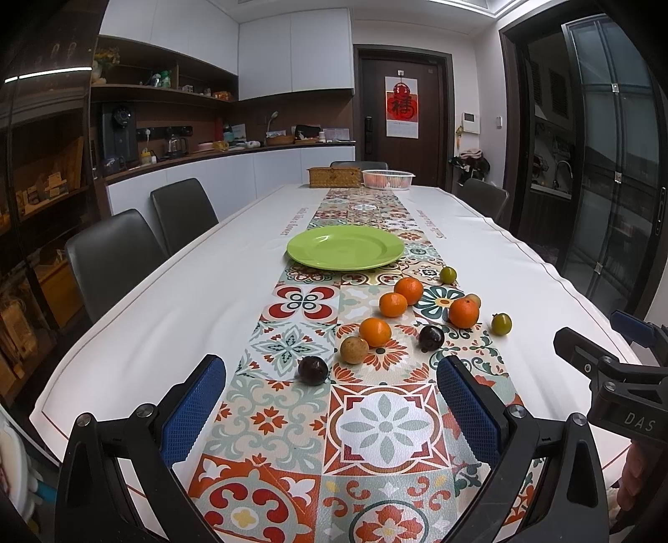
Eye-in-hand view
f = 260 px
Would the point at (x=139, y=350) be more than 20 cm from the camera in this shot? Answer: Yes
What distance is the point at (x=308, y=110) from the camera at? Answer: 200 cm
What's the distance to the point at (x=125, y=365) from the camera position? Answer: 23 cm
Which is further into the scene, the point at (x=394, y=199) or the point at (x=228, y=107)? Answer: The point at (x=228, y=107)
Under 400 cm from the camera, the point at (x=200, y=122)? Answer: Yes
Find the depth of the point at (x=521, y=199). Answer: 160 cm
